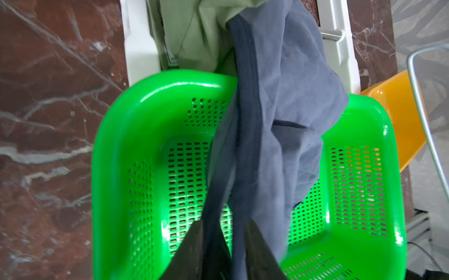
(1) The gripper needs to line up with the basket at 346,237; what side-to-side move does that take? Report lengths in cm.
Solution: 21.8 cm to the right.
(2) How much do I need to move up or down, in my own frame, to center the gripper on the basket at 346,237? Report lengths in cm.
Solution: 18.2 cm down.
(3) how far is the basket at 346,237 in front of gripper along the direction its pointing
Report lengths in cm.
Solution: ~11.1 cm.
